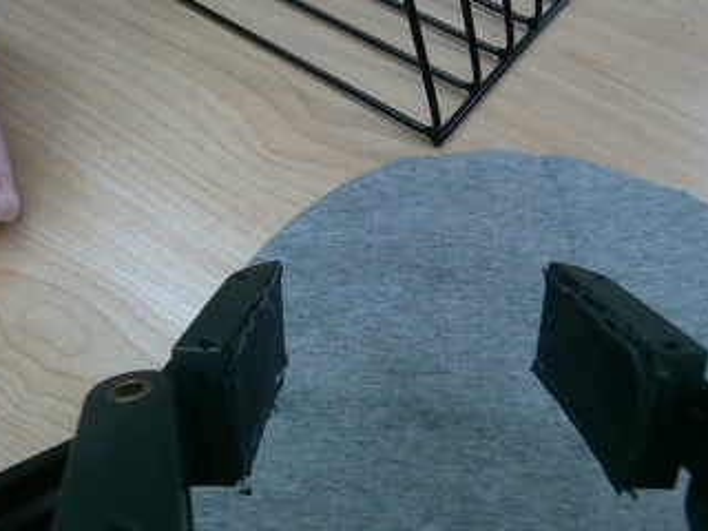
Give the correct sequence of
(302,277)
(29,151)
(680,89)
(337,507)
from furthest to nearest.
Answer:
(680,89) > (29,151) > (302,277) > (337,507)

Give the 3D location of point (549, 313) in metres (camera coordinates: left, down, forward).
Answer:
(-0.039, 0.009, 0.093)

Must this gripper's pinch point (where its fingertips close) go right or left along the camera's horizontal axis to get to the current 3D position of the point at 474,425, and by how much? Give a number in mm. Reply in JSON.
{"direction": "right", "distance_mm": 22}

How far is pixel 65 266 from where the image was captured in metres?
0.160

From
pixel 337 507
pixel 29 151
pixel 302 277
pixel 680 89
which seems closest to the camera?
pixel 337 507

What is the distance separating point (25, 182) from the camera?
0.176 m

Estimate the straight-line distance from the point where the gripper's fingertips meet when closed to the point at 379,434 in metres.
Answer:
0.047

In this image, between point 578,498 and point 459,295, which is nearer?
point 578,498

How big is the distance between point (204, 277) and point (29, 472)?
0.322ft

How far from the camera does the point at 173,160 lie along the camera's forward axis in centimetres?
18.3

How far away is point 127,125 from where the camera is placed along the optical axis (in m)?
0.190

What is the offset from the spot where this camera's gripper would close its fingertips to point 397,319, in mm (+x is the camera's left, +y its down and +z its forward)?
(-1, 11, 39)

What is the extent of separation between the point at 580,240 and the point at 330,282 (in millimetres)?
89

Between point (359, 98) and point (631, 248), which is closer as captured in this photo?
point (631, 248)

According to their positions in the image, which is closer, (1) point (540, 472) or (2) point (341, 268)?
(1) point (540, 472)

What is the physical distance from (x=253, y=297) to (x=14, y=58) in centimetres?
20.0

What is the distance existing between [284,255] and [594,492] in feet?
0.372

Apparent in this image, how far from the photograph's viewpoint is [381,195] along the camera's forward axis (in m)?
0.168

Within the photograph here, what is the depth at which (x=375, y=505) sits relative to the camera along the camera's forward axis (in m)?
0.126

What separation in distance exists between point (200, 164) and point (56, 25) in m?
0.108

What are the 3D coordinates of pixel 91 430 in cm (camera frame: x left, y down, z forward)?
(3.1, 2.0, 5.8)

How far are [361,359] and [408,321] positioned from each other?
1.9 centimetres

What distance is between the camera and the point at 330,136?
19.2 cm

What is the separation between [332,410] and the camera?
0.137 meters

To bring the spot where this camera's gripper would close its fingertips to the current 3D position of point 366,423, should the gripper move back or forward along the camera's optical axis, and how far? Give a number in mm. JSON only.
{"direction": "forward", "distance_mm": 24}

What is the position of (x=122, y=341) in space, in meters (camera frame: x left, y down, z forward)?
(0.070, 0.023, 0.148)

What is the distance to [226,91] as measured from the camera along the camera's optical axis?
0.202 metres
